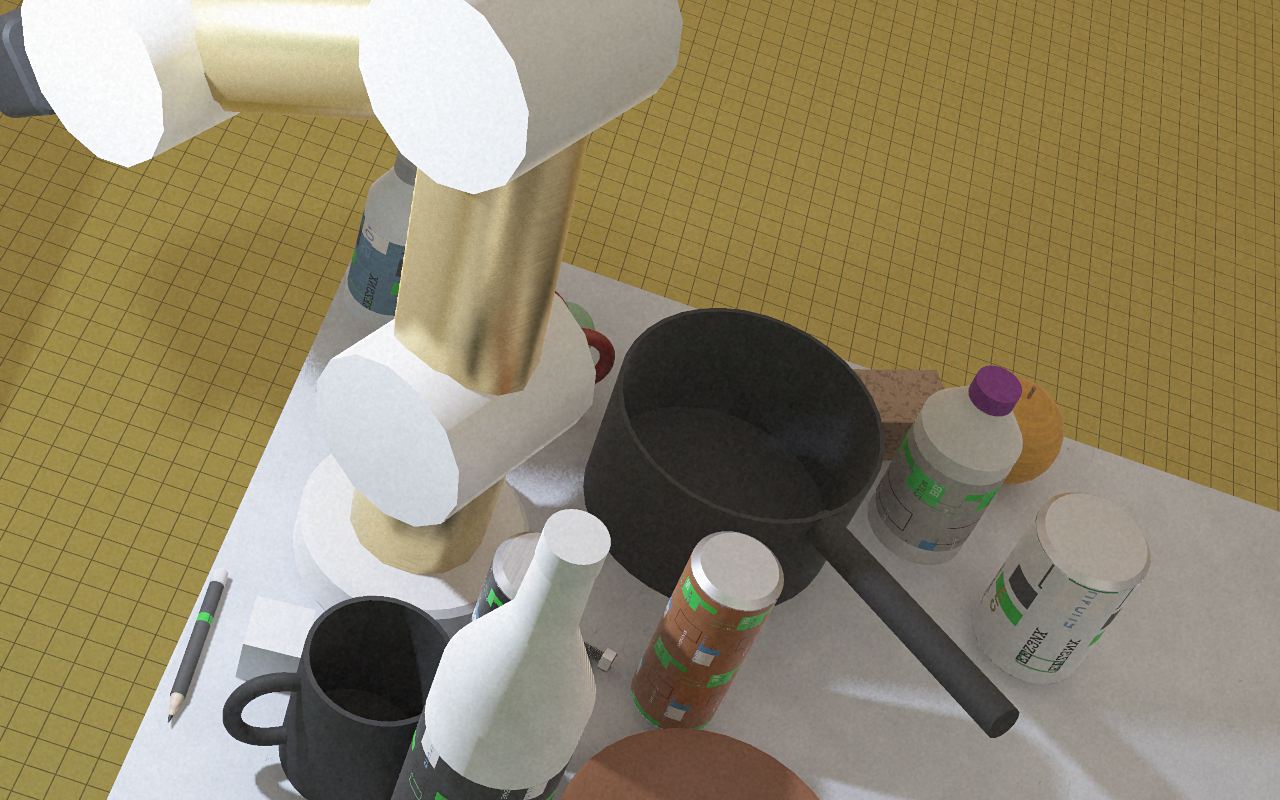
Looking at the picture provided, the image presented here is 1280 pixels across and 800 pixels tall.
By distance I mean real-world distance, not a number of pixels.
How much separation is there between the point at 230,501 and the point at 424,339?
97.0 centimetres

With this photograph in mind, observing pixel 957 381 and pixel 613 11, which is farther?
pixel 957 381

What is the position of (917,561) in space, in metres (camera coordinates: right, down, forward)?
(0.180, 0.105, 1.370)

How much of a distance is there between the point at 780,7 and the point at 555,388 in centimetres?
170.6

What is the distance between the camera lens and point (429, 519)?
1132 mm

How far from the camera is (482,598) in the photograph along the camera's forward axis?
1131 millimetres

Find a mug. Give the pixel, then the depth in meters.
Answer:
(362, 677), 1.183 meters

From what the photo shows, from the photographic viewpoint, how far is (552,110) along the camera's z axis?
0.95 m

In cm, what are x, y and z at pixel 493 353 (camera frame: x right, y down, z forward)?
(-7.5, -2.4, 108.7)

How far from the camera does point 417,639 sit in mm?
1144

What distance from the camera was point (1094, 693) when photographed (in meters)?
1.34

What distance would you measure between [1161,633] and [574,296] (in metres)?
0.45

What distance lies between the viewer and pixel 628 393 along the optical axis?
135.1 centimetres

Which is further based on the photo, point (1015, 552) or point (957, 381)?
point (957, 381)

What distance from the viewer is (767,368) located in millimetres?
1372

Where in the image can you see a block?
(274, 638)

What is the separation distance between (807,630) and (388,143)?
122.4 centimetres

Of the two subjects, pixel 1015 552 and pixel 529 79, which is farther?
pixel 1015 552

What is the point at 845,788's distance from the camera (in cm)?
124.2
